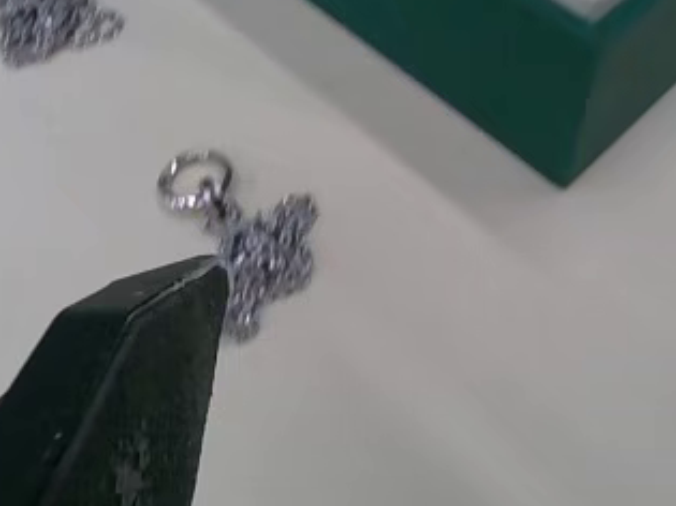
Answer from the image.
Question: Depth estimate for the point at [241, 125], please. Round it.
Answer: 24 centimetres

Question: What's the camera depth reading for the point at [76, 339]? Round it.
Answer: 8 centimetres

Question: Is the point at [37, 56] nearer the camera than the point at [192, 316] is? Reply YES or NO.
Answer: NO

Question: I'm trying to tell which is farther from the camera, the point at [481, 3] or the point at [370, 84].
Answer: the point at [370, 84]

Question: Work out how far the point at [473, 131] is from the camera's viewpoint. Round it.
Answer: 23 centimetres

